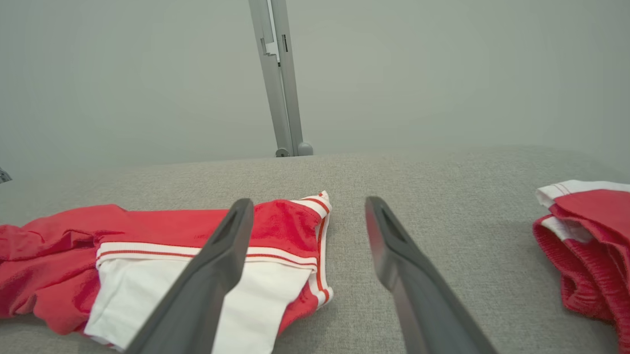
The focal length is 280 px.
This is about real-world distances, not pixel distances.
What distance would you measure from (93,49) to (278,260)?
74.7 cm

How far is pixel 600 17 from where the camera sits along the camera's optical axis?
0.540m

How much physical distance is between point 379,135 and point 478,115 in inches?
8.69

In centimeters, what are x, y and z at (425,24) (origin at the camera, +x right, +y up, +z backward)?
(22.1, 30.4, -57.9)

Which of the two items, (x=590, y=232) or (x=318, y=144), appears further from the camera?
(x=318, y=144)

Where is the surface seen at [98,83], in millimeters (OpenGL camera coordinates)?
(-548, 239, -678)

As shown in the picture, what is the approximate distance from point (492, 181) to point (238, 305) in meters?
0.312

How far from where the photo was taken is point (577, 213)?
0.661 ft

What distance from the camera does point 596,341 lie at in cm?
18.0

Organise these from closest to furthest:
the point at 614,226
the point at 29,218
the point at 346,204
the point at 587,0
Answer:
the point at 614,226 → the point at 346,204 → the point at 29,218 → the point at 587,0

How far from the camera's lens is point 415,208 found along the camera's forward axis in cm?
30.0

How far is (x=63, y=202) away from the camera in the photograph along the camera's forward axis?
1.226ft

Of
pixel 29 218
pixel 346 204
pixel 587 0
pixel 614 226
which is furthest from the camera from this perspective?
pixel 587 0

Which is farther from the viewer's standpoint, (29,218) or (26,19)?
(26,19)

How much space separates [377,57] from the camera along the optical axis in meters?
0.621

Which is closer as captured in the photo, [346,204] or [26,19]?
[346,204]

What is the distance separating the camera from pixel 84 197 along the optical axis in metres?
0.382

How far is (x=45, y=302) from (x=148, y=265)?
68mm

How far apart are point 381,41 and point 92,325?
25.28 inches

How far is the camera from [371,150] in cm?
73.8

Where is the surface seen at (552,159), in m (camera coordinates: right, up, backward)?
(0.314, 0.024, -0.384)

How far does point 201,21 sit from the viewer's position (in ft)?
1.943

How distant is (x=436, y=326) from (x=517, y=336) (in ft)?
0.591
